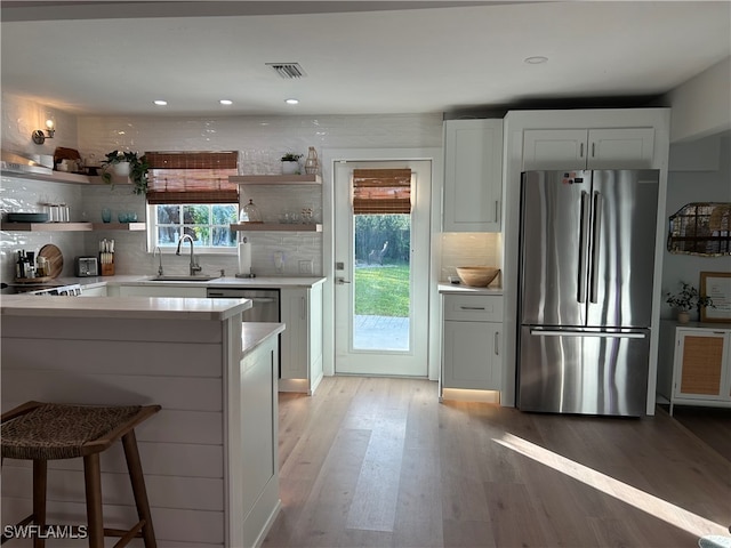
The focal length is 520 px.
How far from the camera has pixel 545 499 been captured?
107 inches

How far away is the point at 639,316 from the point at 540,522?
76.3 inches

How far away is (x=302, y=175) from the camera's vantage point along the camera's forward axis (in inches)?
182

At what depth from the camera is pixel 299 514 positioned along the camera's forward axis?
2572 millimetres

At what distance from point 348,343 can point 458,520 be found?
8.36ft

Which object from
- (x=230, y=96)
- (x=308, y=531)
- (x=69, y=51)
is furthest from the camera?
(x=230, y=96)

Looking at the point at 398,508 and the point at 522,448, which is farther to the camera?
the point at 522,448

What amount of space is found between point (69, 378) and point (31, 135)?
3242 mm

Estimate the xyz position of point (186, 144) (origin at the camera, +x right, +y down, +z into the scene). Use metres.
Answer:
(-1.66, -1.21, 4.84)

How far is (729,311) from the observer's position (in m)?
4.23

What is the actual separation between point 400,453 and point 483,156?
241 centimetres

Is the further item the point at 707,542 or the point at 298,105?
the point at 298,105

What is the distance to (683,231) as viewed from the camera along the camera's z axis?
14.1ft

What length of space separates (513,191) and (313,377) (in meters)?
2.25

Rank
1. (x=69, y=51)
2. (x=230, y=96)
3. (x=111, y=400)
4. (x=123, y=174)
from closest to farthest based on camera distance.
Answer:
(x=111, y=400)
(x=69, y=51)
(x=230, y=96)
(x=123, y=174)

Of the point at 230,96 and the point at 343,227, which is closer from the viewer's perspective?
the point at 230,96

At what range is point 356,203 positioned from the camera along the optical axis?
4.79 m

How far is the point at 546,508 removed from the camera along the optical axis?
263 centimetres

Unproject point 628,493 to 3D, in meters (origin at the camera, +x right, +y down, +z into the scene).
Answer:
(1.41, 1.18, 2.79)

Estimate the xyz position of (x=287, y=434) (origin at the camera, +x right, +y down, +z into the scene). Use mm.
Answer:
(-535, 1097, 3559)

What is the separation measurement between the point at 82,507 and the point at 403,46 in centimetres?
271

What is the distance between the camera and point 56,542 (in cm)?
208

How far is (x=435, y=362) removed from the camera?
479 centimetres
